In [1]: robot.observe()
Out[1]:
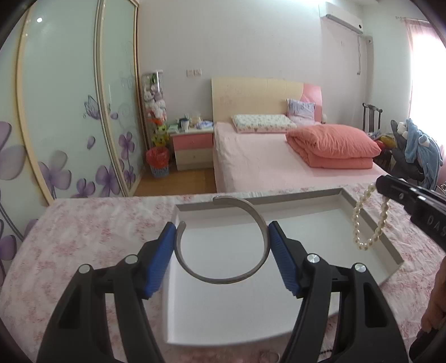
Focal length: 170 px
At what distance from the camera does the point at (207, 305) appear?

The point at (207, 305) sits about 0.16 m away.

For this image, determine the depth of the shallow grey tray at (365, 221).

The shallow grey tray at (365, 221) sits about 0.22 m away.

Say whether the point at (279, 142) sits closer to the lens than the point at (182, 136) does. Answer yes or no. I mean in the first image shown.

Yes.

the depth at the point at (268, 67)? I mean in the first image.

The camera is 1.75 m from the point at (268, 67).

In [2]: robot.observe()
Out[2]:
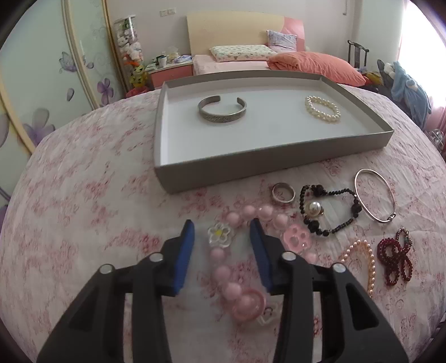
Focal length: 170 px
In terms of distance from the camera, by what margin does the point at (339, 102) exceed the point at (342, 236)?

About 0.14 m further away.

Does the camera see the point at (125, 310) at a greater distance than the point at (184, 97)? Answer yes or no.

No.

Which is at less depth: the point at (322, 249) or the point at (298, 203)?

I'd say the point at (322, 249).

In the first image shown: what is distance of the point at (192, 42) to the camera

Depth: 1.53 m.

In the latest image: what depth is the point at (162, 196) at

Depth: 0.15 m.

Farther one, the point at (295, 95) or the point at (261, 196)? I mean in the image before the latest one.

Farther: the point at (295, 95)

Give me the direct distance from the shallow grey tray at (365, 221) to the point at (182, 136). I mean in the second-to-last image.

Somewhere around 1.78 m.

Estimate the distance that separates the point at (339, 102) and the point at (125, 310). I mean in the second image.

I'd say 0.43 m.

